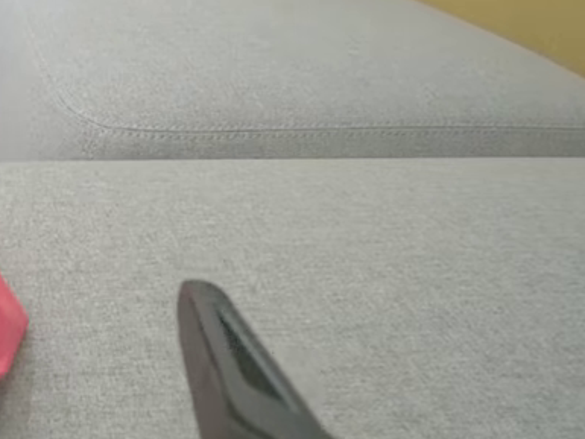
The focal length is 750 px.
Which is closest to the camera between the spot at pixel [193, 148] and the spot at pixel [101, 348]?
spot at pixel [101, 348]
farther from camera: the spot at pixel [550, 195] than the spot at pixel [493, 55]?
no
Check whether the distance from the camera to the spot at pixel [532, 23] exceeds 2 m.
no
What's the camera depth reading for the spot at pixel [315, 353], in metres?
0.267
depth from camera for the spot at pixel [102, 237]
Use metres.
0.316
